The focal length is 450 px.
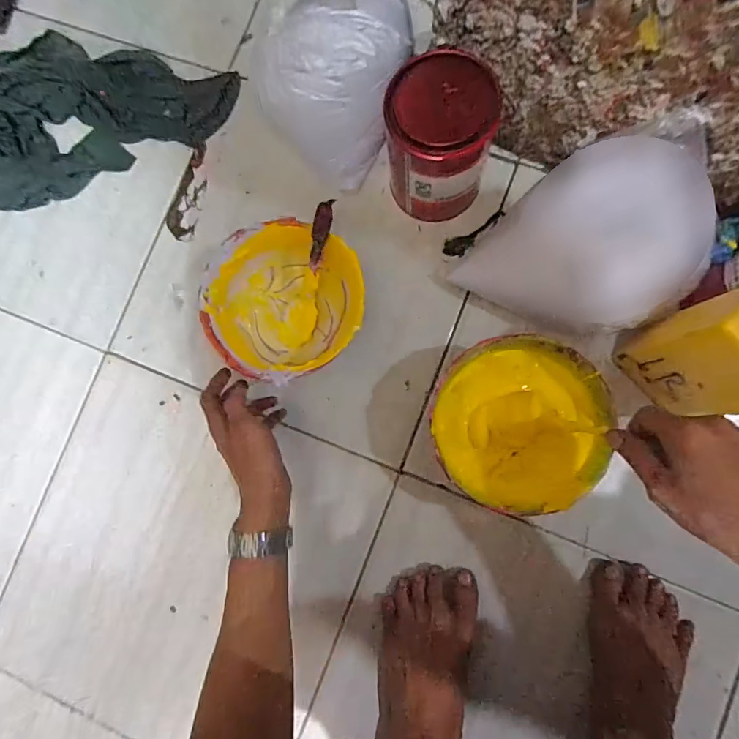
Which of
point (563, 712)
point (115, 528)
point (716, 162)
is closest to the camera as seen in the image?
point (716, 162)

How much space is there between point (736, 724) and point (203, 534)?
1.985ft

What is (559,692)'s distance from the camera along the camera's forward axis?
18.97 inches

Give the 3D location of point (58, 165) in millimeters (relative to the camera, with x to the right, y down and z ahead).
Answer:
(-415, -271, 602)

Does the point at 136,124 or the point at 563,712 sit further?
the point at 136,124

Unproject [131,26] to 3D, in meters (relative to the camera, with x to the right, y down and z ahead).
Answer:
(-0.338, -0.487, 0.643)

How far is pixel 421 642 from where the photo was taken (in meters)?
0.465

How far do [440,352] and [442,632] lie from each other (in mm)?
300

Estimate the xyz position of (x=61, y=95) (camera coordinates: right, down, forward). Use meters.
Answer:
(-0.416, -0.371, 0.612)

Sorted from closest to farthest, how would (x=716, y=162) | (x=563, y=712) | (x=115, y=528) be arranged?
(x=716, y=162), (x=563, y=712), (x=115, y=528)

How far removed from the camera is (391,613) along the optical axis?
0.492m

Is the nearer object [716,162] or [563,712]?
[716,162]

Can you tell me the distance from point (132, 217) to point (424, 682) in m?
0.642

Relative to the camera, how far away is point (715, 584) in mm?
486

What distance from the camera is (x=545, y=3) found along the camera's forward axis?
34.6cm

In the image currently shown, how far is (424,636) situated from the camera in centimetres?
46.6

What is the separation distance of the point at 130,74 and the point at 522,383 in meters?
0.640

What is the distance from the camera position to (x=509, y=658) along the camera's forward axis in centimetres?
48.7

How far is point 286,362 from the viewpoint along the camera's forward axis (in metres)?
0.540

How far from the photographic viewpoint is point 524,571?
501 millimetres

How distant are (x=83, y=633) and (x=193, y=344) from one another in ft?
1.235

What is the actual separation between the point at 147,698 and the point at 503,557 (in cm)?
45.1

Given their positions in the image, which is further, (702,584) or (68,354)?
(68,354)
